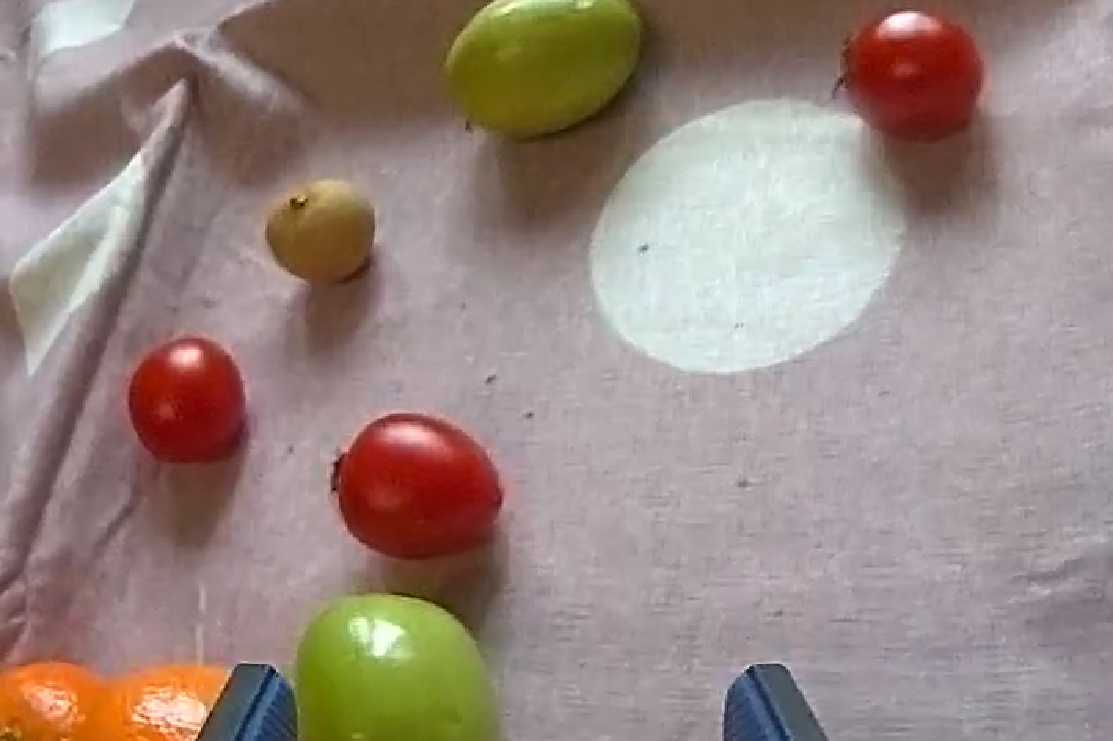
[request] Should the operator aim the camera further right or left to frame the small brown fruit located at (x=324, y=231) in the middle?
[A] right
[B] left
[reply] [B]
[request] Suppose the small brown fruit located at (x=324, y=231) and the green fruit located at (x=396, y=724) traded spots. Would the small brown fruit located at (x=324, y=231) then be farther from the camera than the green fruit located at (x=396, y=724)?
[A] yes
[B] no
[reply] [B]
